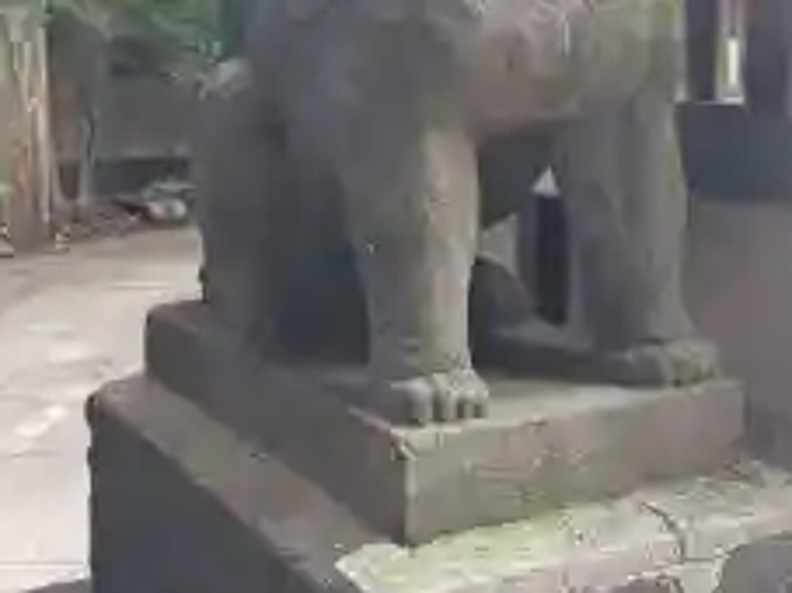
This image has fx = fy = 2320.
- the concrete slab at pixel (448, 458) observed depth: 225 cm
